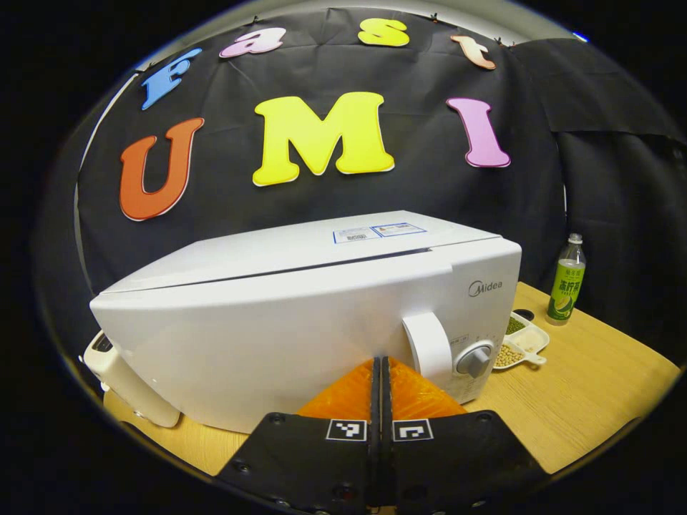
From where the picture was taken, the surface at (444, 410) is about 0.071 meters away.
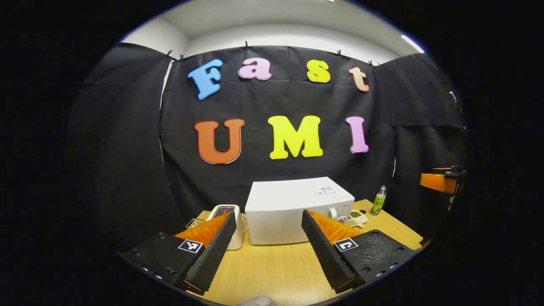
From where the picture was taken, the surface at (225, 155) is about 0.768 meters away.
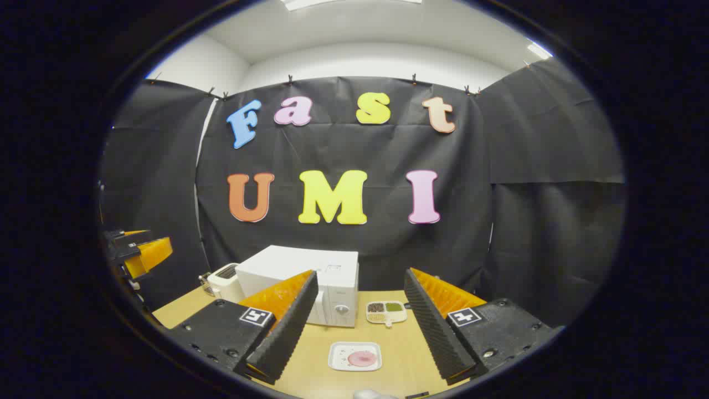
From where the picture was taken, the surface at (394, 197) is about 0.885 meters away.
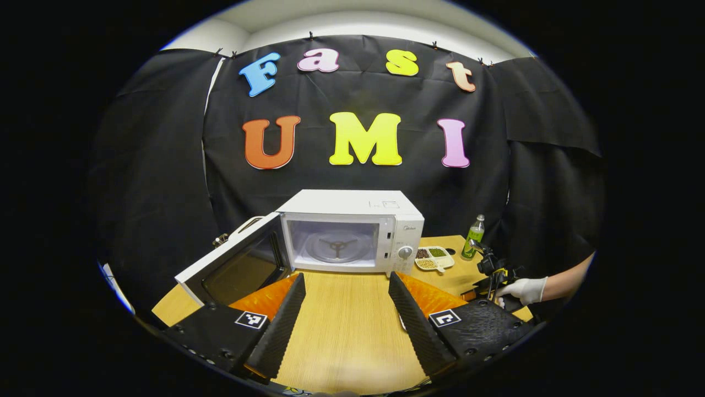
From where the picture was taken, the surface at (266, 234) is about 0.384 meters away.
